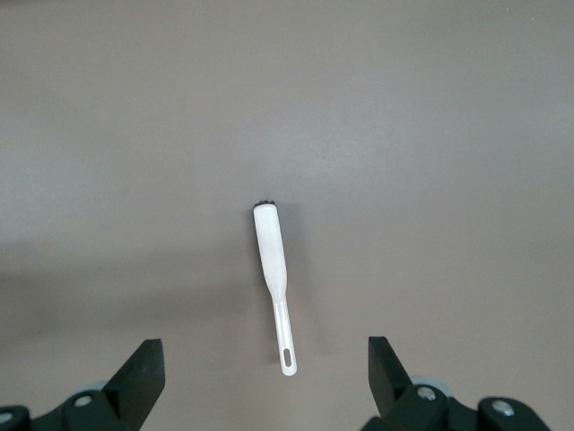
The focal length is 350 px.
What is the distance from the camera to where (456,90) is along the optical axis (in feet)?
1.986

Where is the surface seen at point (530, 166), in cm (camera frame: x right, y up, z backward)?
(43.7, 9.1, -62.3)

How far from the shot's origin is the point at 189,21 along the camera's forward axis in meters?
0.576

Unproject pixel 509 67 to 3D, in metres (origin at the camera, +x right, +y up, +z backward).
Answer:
(0.389, 0.263, -0.606)

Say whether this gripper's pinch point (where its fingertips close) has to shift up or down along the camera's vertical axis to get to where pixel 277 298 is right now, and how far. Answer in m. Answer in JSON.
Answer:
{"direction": "down", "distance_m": 0.078}

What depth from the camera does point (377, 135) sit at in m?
0.607

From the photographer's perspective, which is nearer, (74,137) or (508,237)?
(74,137)

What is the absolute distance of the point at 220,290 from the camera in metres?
0.621

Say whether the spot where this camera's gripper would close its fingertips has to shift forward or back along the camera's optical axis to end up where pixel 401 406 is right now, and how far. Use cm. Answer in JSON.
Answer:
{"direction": "back", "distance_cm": 6.5}

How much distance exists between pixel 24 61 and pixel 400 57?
0.632m

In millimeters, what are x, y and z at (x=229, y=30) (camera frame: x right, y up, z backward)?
(-101, 314, -580)

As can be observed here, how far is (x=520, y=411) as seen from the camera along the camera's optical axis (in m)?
0.092

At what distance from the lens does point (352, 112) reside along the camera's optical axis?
0.602m

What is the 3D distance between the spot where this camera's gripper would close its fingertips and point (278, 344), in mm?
501

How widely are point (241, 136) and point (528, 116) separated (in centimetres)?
51.2

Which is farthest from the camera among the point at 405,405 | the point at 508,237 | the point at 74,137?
the point at 508,237

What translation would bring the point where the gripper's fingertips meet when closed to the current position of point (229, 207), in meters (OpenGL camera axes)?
(-0.094, 0.076, -0.444)

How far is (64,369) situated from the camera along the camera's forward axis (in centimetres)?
61.9

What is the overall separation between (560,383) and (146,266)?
0.811 m

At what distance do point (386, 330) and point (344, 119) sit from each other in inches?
15.33

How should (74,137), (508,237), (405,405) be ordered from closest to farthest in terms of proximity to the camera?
(405,405), (74,137), (508,237)

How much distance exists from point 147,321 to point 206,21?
531 millimetres

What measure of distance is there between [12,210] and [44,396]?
1.109 feet

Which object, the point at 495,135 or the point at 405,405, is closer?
the point at 405,405

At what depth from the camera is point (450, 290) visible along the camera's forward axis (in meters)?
0.637

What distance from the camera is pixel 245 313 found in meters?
0.626
